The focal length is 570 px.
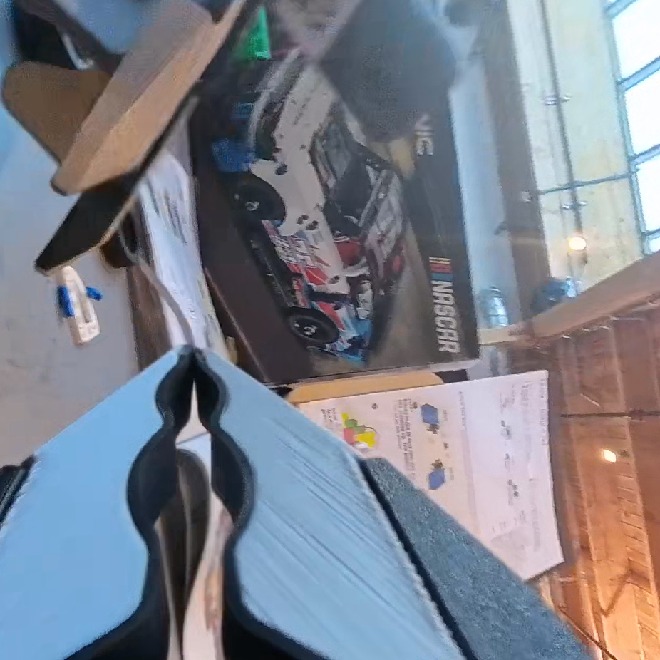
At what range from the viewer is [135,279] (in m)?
0.374

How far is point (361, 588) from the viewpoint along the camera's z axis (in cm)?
7.4

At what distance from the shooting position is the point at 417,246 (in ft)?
2.017

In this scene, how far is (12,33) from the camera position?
267 mm

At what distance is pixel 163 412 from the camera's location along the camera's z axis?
105 millimetres

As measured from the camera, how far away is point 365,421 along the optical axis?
2.293 feet
